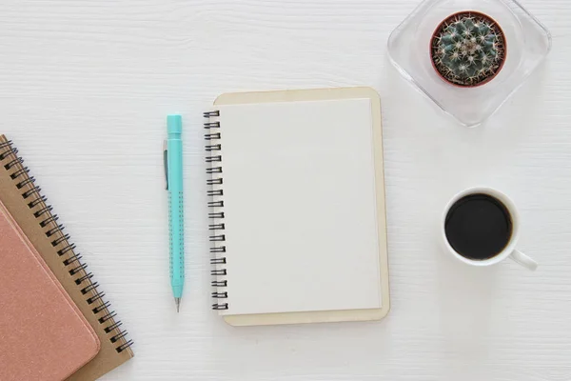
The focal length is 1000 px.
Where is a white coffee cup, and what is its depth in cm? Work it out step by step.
Position in the image: (510, 244)
Opposite edges: (453, 197), (532, 270)
Span in pixels = √((532 - 453)² + (270 - 197)²) = 108 px
True span ≈ 7.5 cm
Depth = focal length · true span / span in pixels = 1000 · 7.5 / 108 = 69.4 cm
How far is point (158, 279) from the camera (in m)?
0.739
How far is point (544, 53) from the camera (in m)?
0.726
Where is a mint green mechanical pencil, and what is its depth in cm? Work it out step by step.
Position in the image: (176, 205)
Opposite edges: (172, 115), (178, 310)
Span in pixels = √((178 - 172)² + (310 - 115)²) = 195 px
True span ≈ 14.2 cm
Depth = focal length · true span / span in pixels = 1000 · 14.2 / 195 = 72.8 cm
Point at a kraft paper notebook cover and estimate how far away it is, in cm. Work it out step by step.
Position in the image: (298, 206)
Opposite edges: (292, 91), (302, 322)
Span in pixels = √((302 - 292)² + (322 - 91)²) = 231 px
True span ≈ 16.7 cm
Depth = focal length · true span / span in pixels = 1000 · 16.7 / 231 = 72.3 cm
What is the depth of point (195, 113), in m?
0.739
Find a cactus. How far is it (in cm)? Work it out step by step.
Position in the image: (468, 49)
Opposite edges: (436, 69), (501, 29)
Span in pixels = √((501 - 436)² + (69 - 29)²) = 76 px
True span ≈ 5.4 cm
Depth = focal length · true span / span in pixels = 1000 · 5.4 / 76 = 71.1 cm
